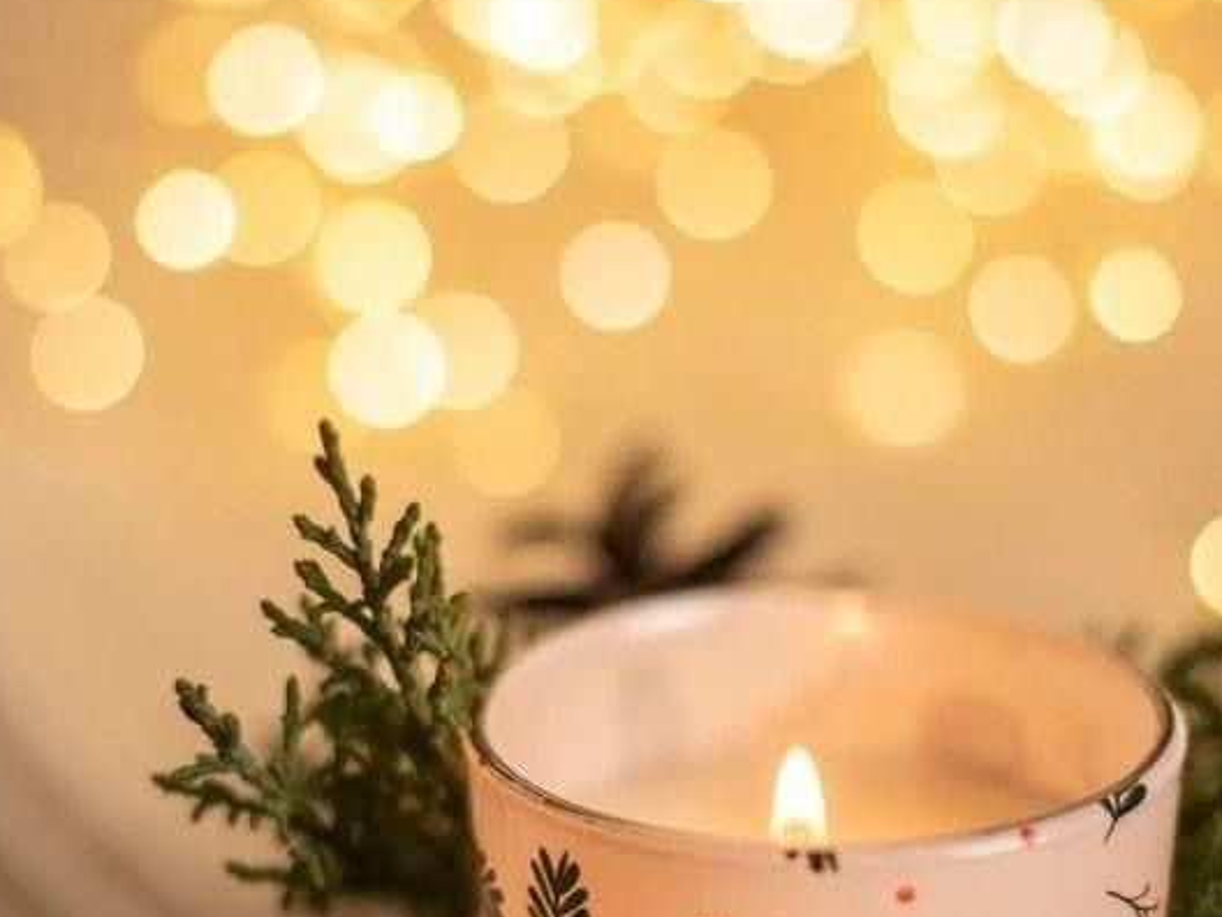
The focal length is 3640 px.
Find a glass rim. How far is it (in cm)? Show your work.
Pixel: (857, 848)
Endpoints: (468, 737), (1183, 751)
Size in the image = √((1183 − 468)² + (751 − 737)²) = 715 px
Real size ≈ 7.7 cm
Depth = focal length × real size / size in the image = 3640 × 7.7 / 715 = 39.2 cm
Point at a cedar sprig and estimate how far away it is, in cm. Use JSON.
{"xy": [359, 725], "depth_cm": 45.6}
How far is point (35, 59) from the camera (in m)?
0.568
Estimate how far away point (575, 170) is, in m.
0.609
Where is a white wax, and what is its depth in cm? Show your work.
Pixel: (845, 793)
Endpoints: (582, 797), (1058, 802)
Size in the image = √((1058 − 582)² + (802 − 797)²) = 476 px
Real size ≈ 6.1 cm
Depth = focal length × real size / size in the image = 3640 × 6.1 / 476 = 46.6 cm
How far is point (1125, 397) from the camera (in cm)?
61.3
